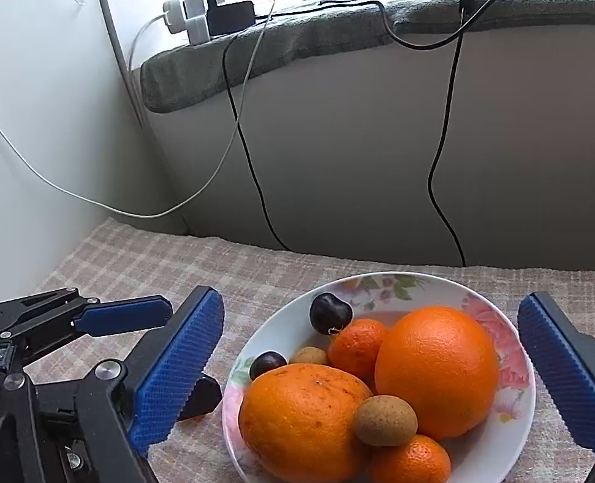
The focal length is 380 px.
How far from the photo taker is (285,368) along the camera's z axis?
0.193m

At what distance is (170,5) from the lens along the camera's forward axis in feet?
1.389

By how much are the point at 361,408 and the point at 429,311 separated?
0.065 m

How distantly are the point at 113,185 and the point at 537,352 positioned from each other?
61.9cm

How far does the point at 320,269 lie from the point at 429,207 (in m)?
0.153

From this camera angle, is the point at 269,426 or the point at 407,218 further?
the point at 407,218

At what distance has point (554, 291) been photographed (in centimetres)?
23.0

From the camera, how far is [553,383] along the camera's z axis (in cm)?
7.8

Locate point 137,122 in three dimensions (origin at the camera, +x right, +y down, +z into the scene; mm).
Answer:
(-283, -191, 588)

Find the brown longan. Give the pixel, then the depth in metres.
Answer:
(385, 420), 0.143 metres

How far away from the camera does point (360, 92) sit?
359 millimetres

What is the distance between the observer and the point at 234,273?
36.8 centimetres

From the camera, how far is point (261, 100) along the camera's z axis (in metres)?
0.420

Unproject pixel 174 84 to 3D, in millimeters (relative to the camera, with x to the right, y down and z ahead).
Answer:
(-185, -216, 490)

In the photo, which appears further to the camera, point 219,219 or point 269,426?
point 219,219

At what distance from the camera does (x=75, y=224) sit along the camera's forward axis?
0.515 meters

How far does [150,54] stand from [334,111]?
1.250 feet

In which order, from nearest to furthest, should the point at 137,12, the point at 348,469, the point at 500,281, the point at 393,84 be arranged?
the point at 348,469 < the point at 500,281 < the point at 393,84 < the point at 137,12
